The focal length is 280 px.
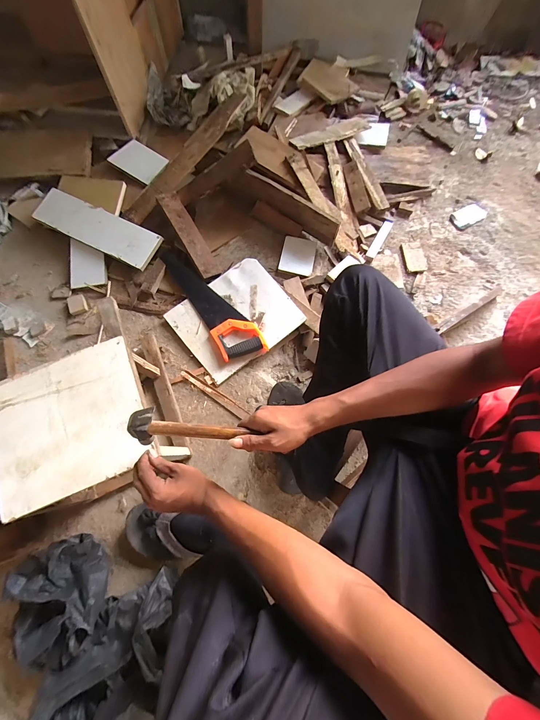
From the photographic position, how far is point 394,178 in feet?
3.330

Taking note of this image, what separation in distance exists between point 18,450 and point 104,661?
40.7 centimetres

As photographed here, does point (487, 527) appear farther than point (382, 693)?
Yes

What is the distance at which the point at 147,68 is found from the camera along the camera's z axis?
960mm

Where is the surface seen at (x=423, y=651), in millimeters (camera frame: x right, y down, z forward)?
(111, 211, 204)

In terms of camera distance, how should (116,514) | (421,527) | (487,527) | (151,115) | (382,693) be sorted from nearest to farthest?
(382,693) < (487,527) < (421,527) < (116,514) < (151,115)

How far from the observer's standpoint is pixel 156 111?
1027mm

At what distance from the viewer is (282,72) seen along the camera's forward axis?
1.134m

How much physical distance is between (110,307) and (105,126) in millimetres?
890

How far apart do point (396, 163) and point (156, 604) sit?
1428 millimetres

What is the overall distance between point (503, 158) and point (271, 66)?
1.008 metres

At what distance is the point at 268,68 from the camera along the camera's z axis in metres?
1.134

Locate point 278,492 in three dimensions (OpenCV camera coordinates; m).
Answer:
(0.022, 0.328, 0.696)

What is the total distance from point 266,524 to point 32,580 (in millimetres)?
500

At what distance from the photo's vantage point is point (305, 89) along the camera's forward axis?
107.5 centimetres

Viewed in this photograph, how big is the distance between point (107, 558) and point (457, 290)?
120.4 cm

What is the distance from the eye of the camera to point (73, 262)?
84.3cm

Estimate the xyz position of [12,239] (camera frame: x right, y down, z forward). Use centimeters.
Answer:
(-82.4, -38.6, 89.9)

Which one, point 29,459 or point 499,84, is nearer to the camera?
point 29,459

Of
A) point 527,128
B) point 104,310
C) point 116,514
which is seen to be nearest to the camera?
point 104,310

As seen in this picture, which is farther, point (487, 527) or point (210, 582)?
point (210, 582)

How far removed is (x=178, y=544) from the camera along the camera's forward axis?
577 millimetres

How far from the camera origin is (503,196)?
104.9cm
